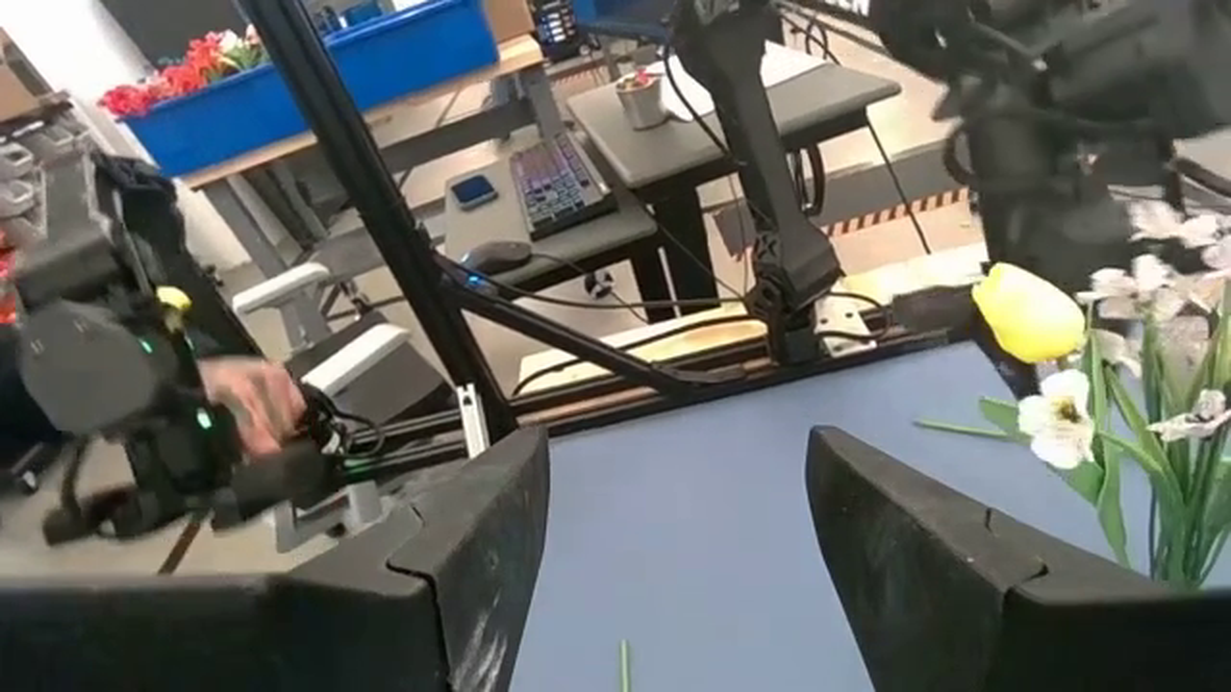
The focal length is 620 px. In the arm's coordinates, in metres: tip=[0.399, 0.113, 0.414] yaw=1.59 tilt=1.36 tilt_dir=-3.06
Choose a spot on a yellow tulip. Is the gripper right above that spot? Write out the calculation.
Yellow tulip: at (1030, 308)
Spot straight below the gripper: below the image
Gap right in the image ≈ 0.136 m
Gap up in the image ≈ 0.143 m
Image right, in the arm's axes = (cos(yaw), sin(yaw)) = (cos(1.59), sin(1.59)) = (-0.019, 1.000)
Image up, in the arm's axes = (-sin(yaw), cos(yaw)) = (-1.000, -0.019)
Move = gap right * image right + gap up * image up = 0.136 * (-0.019, 1.000) + 0.143 * (-1.000, -0.019) = (-0.146, 0.133) m
New position = tip + move = (0.399, 0.113) + (-0.146, 0.133) = (0.253, 0.246) m
Length of the move = sqrt((-0.146)^2 + 0.133^2) = 0.197 m
Lined up (within 0.02 m)? 0.197 >= 0.02, so no
